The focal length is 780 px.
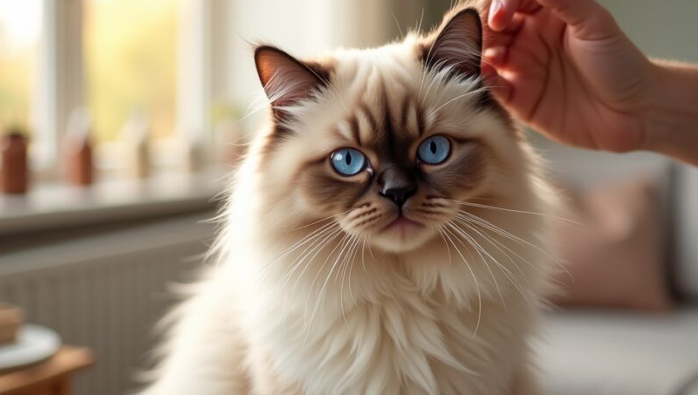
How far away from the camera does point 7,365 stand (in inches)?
69.1

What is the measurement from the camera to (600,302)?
313 centimetres

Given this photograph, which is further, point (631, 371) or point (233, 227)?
point (631, 371)

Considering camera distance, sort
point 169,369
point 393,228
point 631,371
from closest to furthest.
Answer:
1. point 393,228
2. point 169,369
3. point 631,371

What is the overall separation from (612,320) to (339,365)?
2.14 metres

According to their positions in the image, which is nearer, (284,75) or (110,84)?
(284,75)

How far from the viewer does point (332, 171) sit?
118cm

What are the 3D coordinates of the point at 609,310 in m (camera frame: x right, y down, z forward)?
(1.04, 0.45, 3.15)

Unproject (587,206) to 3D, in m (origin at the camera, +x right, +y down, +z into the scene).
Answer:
(1.00, 0.04, 3.32)

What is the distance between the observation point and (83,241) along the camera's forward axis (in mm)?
2599

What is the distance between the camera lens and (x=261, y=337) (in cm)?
121

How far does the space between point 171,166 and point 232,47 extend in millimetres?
684

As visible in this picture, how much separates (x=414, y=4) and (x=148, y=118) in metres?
1.51

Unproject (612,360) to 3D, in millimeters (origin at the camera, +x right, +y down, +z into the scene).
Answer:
(866, 536, 2594)

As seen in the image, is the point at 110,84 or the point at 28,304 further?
the point at 110,84

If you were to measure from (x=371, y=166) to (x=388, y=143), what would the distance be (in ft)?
0.14

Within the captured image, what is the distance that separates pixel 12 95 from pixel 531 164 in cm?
218

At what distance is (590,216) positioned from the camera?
3273 mm

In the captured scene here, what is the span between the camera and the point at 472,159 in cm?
117

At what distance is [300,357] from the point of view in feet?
3.83

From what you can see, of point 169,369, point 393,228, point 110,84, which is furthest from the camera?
point 110,84

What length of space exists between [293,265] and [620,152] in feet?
2.18

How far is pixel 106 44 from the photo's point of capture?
3.18m
